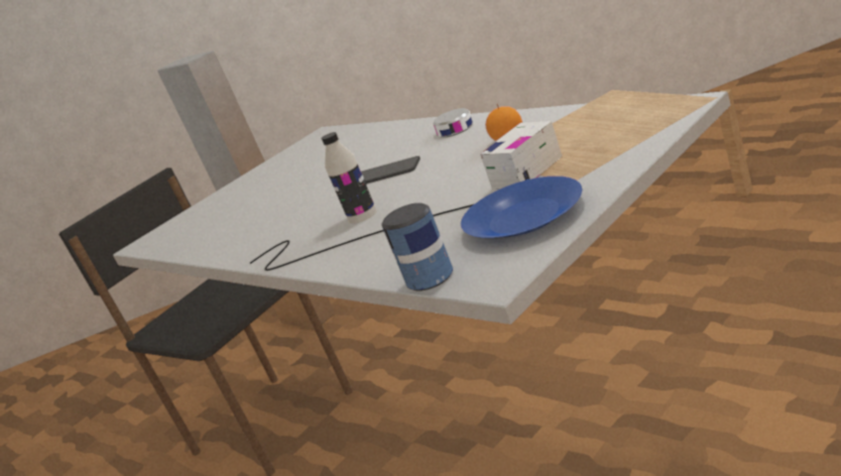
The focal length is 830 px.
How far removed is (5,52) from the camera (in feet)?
11.557

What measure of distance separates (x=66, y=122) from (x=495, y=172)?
282.6cm

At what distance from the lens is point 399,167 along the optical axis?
172.8cm

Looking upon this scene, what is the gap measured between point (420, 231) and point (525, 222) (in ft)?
0.646

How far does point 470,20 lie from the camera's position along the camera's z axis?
12.316 feet

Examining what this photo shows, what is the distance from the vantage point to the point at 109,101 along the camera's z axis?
3.655 m

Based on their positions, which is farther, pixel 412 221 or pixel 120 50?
pixel 120 50

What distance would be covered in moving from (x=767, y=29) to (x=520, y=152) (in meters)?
3.092

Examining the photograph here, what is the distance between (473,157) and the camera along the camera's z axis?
1.644 m

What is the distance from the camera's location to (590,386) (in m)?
2.310

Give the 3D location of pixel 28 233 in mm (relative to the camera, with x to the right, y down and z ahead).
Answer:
(-1798, -20, 3809)

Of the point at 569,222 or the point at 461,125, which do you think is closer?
the point at 569,222

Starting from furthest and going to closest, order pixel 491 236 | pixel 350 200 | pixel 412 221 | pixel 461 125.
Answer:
pixel 461 125 > pixel 350 200 > pixel 491 236 > pixel 412 221

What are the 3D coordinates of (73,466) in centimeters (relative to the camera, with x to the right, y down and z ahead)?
(-122.5, 80.8, 293.8)

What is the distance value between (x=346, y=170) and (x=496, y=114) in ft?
1.073

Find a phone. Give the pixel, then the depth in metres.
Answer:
[391,170], 1.729 metres

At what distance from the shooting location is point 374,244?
1422 millimetres

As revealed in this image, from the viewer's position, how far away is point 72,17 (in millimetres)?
3512
